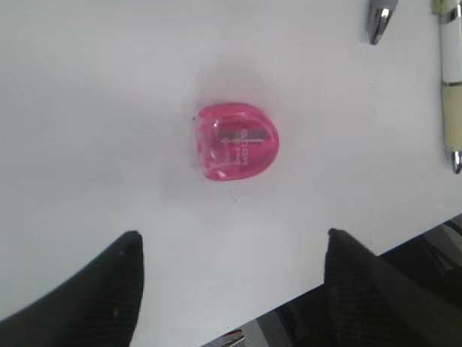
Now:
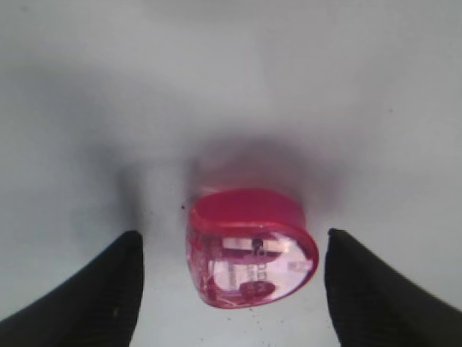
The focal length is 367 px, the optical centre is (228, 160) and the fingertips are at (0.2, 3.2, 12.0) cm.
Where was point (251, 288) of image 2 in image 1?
[239, 160]
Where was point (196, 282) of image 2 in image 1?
[202, 164]
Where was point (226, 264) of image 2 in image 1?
[223, 147]
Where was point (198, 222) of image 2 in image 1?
[205, 119]
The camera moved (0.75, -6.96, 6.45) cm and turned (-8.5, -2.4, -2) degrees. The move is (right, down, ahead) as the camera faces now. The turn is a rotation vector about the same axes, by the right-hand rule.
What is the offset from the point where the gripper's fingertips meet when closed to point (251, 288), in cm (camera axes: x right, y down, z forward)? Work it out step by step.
Match in image 1: (239, 160)
Lens distortion: small
Without the rotation = (239, 160) rotated by (8.5, 2.4, 2) degrees = (256, 106)
Parallax in y = 106 - 288 = -182 px
Pixels from centre = 106 - 160 = -54 px
Depth = (focal length · move down - pixels from centre · move ahead) / parallax = (367 · (-6.96) - (-54) · 6.45) / (-182) = (-2554.32 - (-348.3)) / (-182) = -2206.02 / (-182) = 12.1 cm
Right of the camera = (x - centre x) · depth / focal length = (251 - 228) · 12.1 / 367 = 0.8 cm
Down from the camera = (y - centre y) · depth / focal length = (288 - 160) · 12.1 / 367 = 4.2 cm
Offset = (right, down, depth) - fingertips = (0.8, 4.2, 12.1) - (0.2, 3.2, 12.0) = (0.6, 1.0, 0.1) cm
Would the fingertips close on that exact spot? yes
